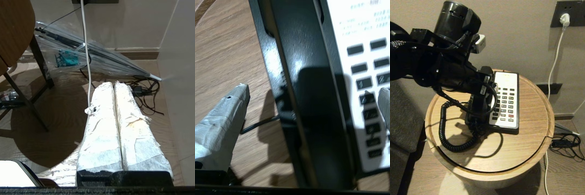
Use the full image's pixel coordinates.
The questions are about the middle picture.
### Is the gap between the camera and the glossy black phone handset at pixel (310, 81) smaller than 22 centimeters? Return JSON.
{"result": true}

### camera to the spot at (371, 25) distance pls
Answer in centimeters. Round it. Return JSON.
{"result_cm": 15}

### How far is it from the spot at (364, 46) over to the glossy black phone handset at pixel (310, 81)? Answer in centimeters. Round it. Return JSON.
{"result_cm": 6}

